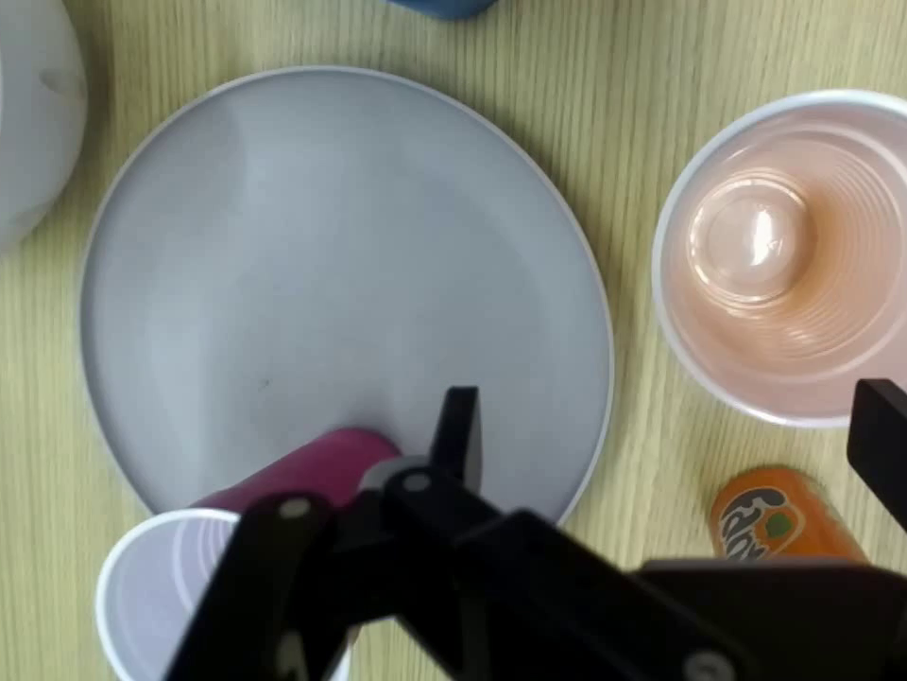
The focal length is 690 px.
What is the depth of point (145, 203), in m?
0.334
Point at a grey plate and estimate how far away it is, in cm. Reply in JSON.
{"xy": [338, 261], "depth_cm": 32.9}
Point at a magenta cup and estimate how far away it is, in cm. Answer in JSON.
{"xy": [158, 568], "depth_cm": 24.3}
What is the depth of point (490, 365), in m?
0.327
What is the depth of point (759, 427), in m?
0.319
